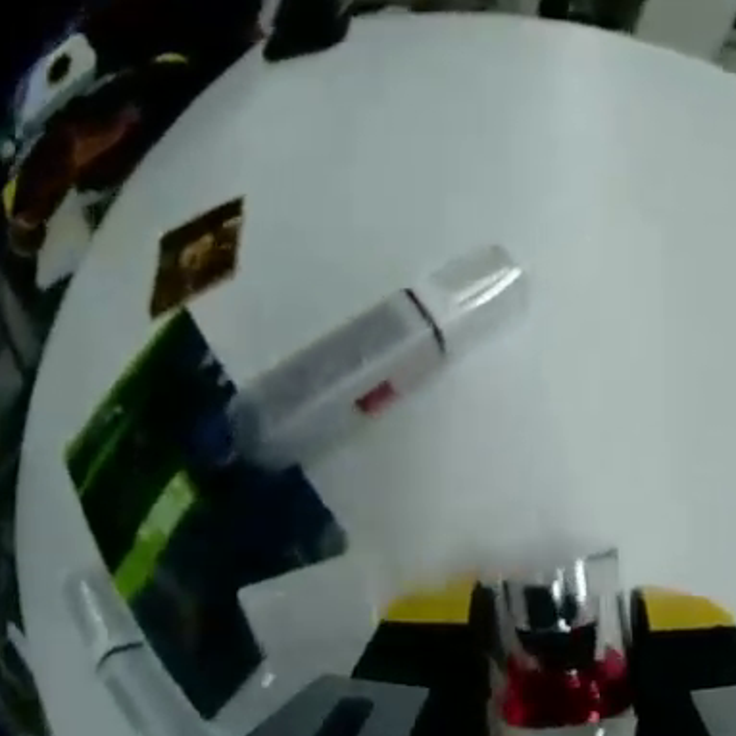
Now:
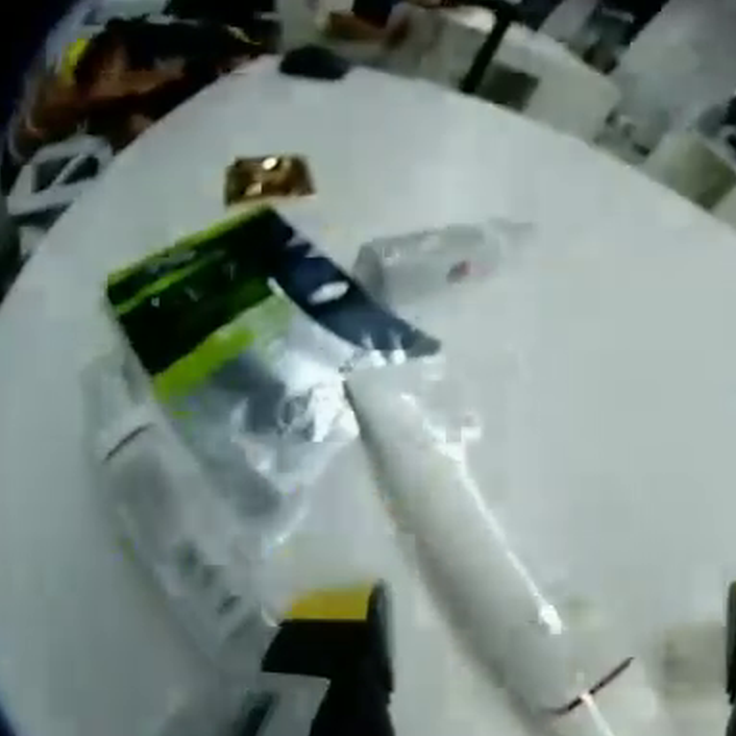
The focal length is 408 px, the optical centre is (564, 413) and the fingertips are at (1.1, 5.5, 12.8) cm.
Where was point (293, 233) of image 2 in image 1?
[206, 348]
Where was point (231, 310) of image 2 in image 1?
[148, 491]
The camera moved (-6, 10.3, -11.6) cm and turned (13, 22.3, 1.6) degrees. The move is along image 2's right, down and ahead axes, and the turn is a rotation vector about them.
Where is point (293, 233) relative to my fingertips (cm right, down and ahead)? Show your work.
In image 1: (206, 348)
Lens distortion: too large to triangulate
Estimated depth ≈ 18.2 cm
Right of the camera ≈ -15.9 cm
Down from the camera ≈ -10.5 cm
Offset = (right, down, depth) - fingertips = (-15.9, -10.5, 18.2) - (1.1, 5.5, 12.8) = (-17.0, -16.0, 5.4) cm
Between the fingers? no
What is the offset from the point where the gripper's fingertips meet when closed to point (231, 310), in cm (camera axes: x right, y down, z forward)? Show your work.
In image 1: (148, 491)
Lens distortion: too large to triangulate
Estimated depth ≈ 13.6 cm
Right of the camera ≈ -15.3 cm
Down from the camera ≈ -4.7 cm
Offset = (right, down, depth) - fingertips = (-15.3, -4.7, 13.6) - (1.1, 5.5, 12.8) = (-16.4, -10.2, 0.8) cm
Between the fingers? no
